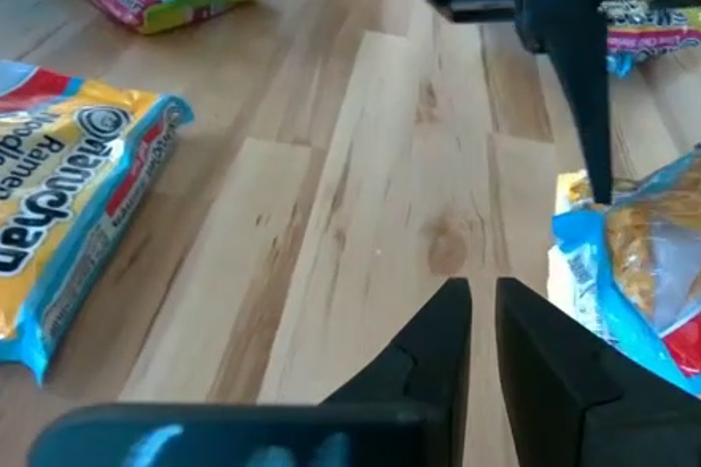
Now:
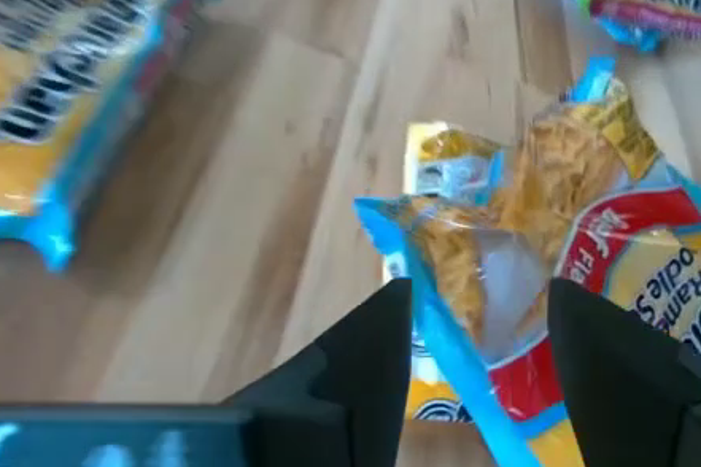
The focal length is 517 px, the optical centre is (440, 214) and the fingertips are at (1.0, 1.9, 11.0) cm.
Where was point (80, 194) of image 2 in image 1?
[57, 312]
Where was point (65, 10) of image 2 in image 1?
[46, 158]
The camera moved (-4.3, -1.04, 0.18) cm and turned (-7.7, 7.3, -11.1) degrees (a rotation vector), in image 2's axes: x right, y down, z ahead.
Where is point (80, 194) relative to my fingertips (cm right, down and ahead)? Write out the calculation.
In image 1: (57, 312)
Lens distortion: small
With the camera's turn undone = (57, 312) rotated by (7.7, -7.3, 11.1) degrees = (-59, 159)
Shift in x = -59 - 80 = -139 px
Pixels from centre = -59 - 440 = -499 px
Depth = (focal length × move right - pixels from centre × move ahead) / shift = (517 × (-4.3) - (-499) × 0.18) / (-139) = (-2223.1 - (-89.82)) / (-139) = -2133.28 / (-139) = 15.3 cm
Right of the camera = (x - centre x) × depth / focal length = (80 - 440) × 15.3 / 517 = -10.7 cm
Down from the camera = (y - centre y) × depth / focal length = (194 - 214) × 15.3 / 517 = -0.6 cm
From the fingertips = (right, down, depth) - fingertips = (-10.7, -0.6, 15.3) - (1.0, 1.9, 11.0) = (-11.7, -2.5, 4.3) cm
Between the fingers? no
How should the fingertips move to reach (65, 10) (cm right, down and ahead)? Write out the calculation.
In image 1: (46, 158)
Lens distortion: small
With the camera's turn undone = (46, 158) rotated by (7.7, -7.3, 11.1) degrees = (-58, -19)
Shift in x = -58 - 65 = -123 px
Pixels from centre = -58 - 440 = -498 px
Depth = (focal length × move right - pixels from centre × move ahead) / shift = (517 × (-4.3) - (-498) × 0.18) / (-123) = (-2223.1 - (-89.64)) / (-123) = -2133.46 / (-123) = 17.3 cm
Right of the camera ≈ -12.7 cm
Down from the camera ≈ -6.9 cm
From the fingertips = (right, down, depth) - fingertips = (-12.7, -6.9, 17.3) - (1.0, 1.9, 11.0) = (-13.7, -8.8, 6.3) cm
Between the fingers? no
